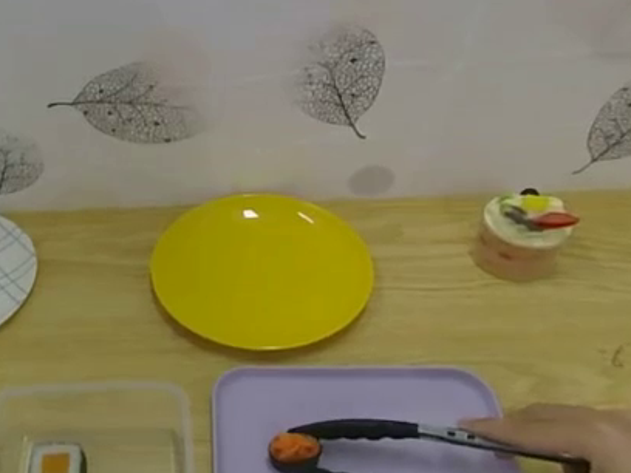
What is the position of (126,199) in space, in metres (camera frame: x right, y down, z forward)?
(-0.190, -0.042, 0.737)

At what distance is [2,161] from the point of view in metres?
0.675

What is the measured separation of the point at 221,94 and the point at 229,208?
0.378 feet

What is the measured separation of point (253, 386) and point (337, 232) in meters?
0.167

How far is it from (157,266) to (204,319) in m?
0.071

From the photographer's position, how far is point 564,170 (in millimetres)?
785

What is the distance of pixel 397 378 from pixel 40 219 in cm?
38.1

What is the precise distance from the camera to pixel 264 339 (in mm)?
646

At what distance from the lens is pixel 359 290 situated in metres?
0.674

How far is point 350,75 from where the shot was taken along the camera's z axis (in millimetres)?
666

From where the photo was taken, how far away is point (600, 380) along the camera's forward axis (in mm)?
662

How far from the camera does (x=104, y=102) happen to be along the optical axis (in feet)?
2.113

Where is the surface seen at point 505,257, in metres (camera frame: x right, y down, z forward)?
(0.159, 0.019, 0.714)

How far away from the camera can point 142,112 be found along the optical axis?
662mm

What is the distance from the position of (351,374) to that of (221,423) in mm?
117

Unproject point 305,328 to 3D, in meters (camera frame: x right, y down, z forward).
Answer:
(-0.009, 0.088, 0.654)

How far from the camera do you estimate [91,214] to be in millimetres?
730
